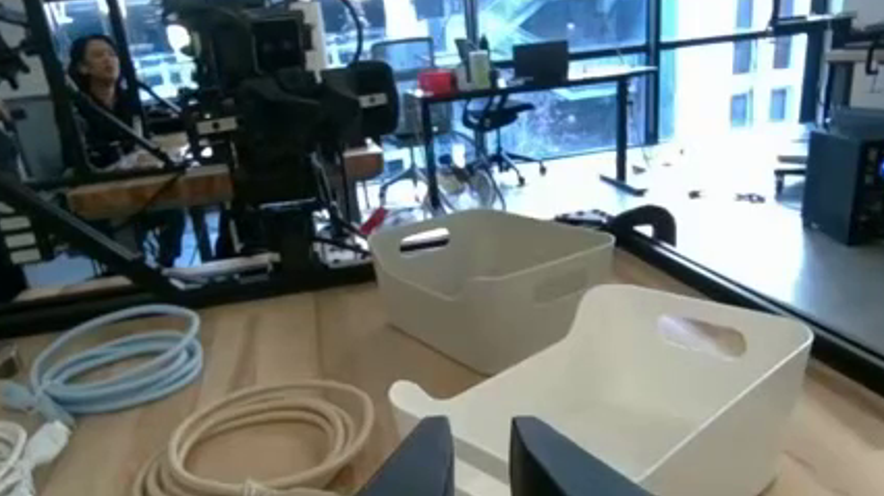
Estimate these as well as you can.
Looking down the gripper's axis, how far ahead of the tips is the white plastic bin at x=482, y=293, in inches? 14.9 in
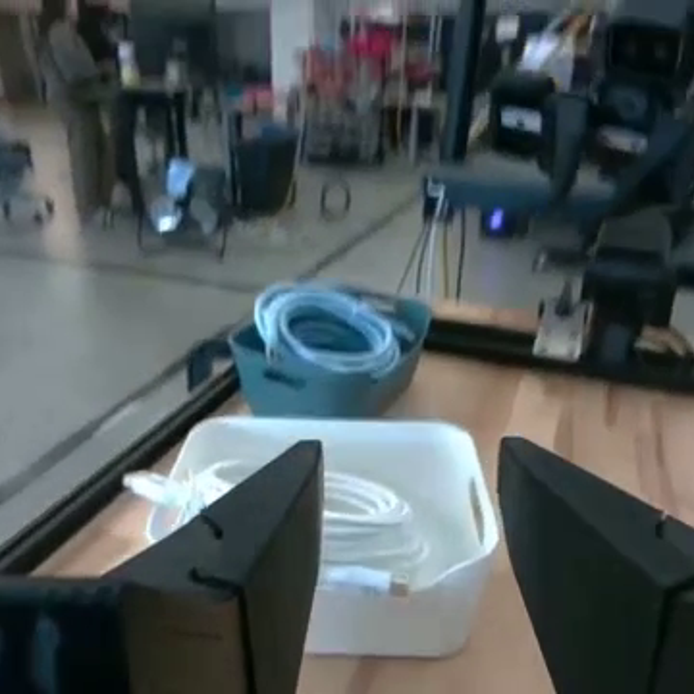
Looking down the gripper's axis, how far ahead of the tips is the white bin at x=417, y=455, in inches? 11.2 in
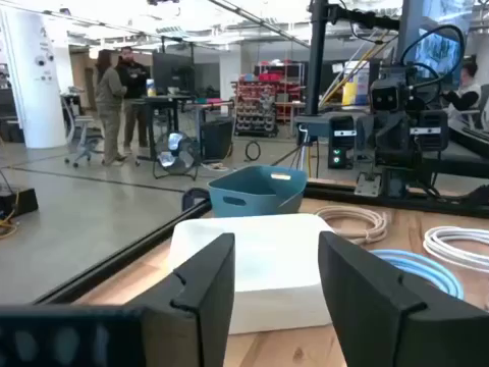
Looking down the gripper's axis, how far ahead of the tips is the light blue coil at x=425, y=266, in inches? 10.7 in
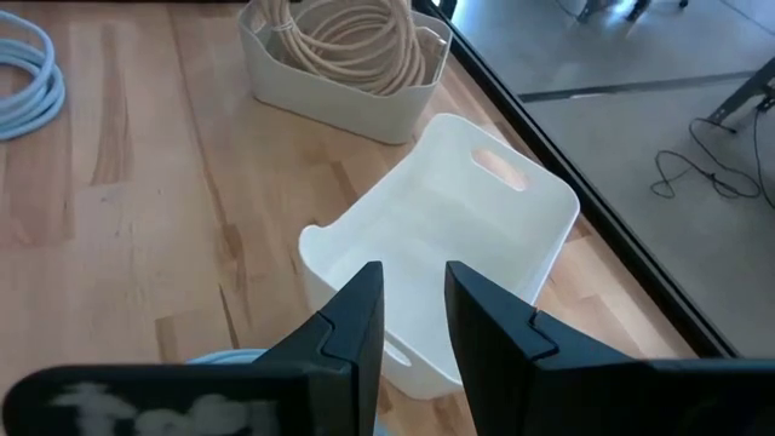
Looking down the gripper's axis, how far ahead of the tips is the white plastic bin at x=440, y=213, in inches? 9.8 in
